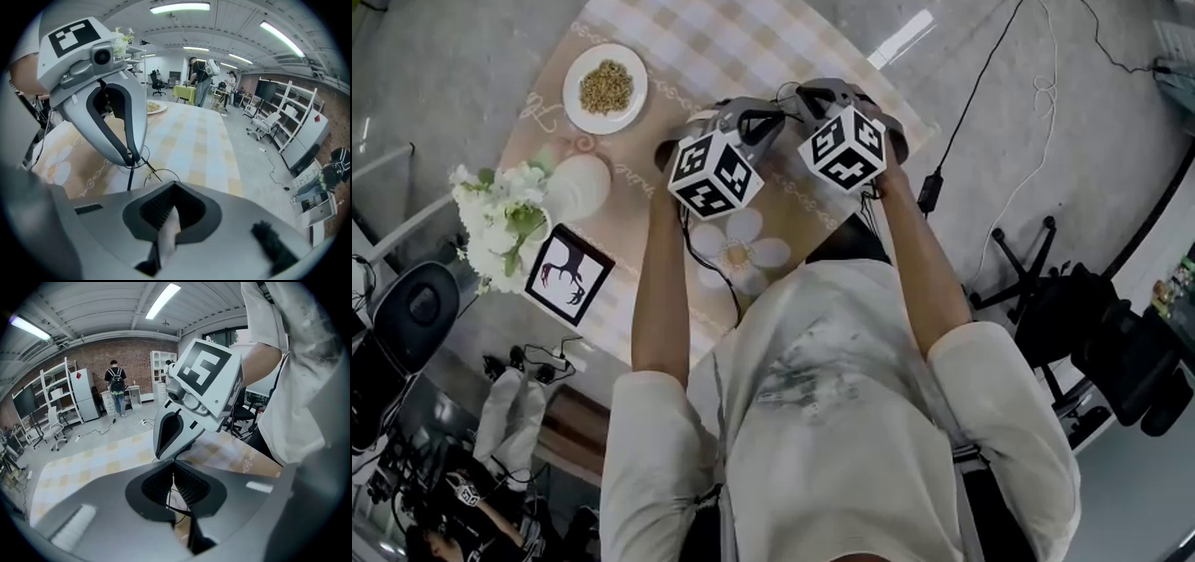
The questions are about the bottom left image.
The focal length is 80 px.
**Tell me the distance between the camera and the surface at [138, 362].
A) 5.62 metres
B) 2.60 metres
C) 12.17 metres
D) 26.34 metres**
B

**what is distance of the surface at [242, 415] to the camera
A) 0.23 metres
B) 1.07 metres
C) 0.50 metres
D) 0.11 metres**
B

**For this image, determine the depth of the surface at [111, 468].
A) 0.02 metres
B) 0.14 metres
C) 0.03 metres
D) 0.07 metres**
B

**Farther one, the surface at [129, 436] or the surface at [134, 351]?
A) the surface at [134, 351]
B) the surface at [129, 436]**
A

**I'd like the distance from the camera to the surface at [144, 400].
A) 3.33 metres
B) 4.94 metres
C) 2.25 metres
D) 7.33 metres**
A

**Where along the depth axis is the surface at [133, 378], counting from the camera?
A) 12.80 metres
B) 5.94 metres
C) 2.76 metres
D) 1.28 metres**
C

**distance the surface at [242, 415] and the surface at [138, 362]
A) 5.86 metres
B) 2.07 metres
C) 1.23 metres
D) 3.49 metres**
D

**how far is it the surface at [144, 400] to the surface at [134, 351]
A) 3.61 metres
B) 1.94 metres**
B

